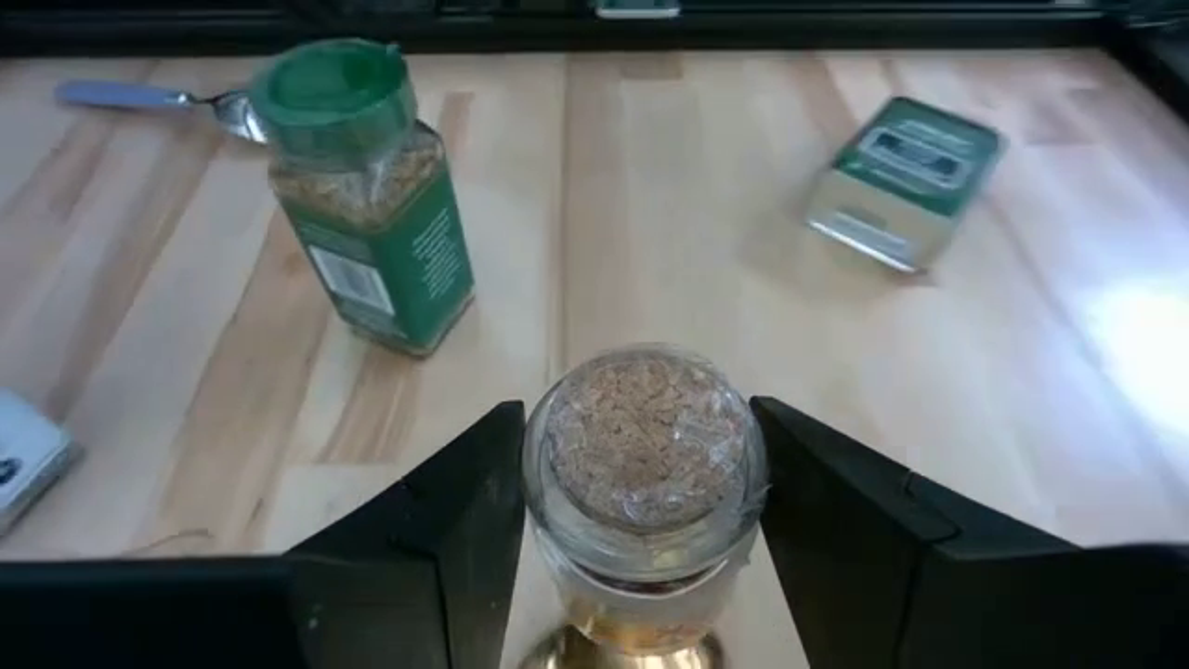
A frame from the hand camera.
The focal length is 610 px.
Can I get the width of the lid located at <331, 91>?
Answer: about 0.040 meters
